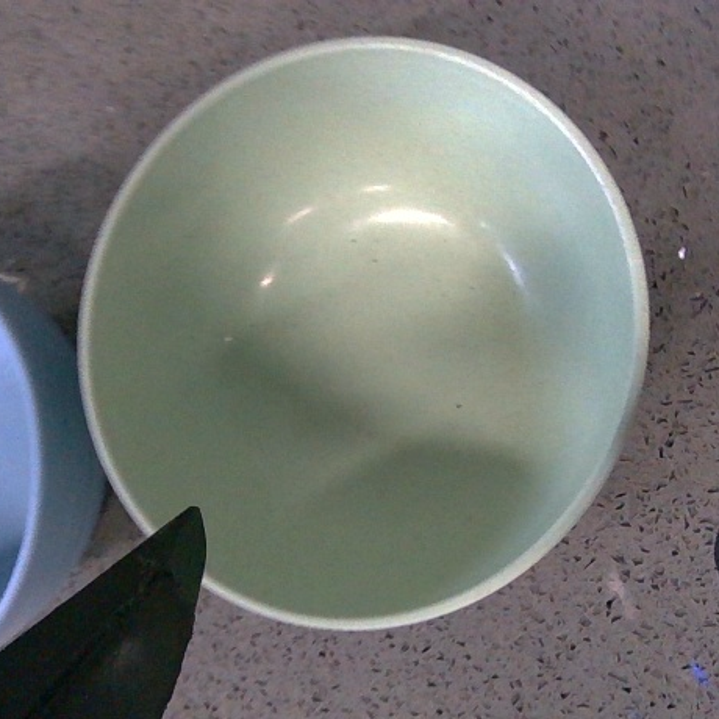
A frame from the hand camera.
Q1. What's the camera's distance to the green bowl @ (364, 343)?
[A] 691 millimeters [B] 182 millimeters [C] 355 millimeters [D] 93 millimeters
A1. [B]

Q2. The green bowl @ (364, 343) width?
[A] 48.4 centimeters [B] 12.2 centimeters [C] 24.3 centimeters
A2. [B]

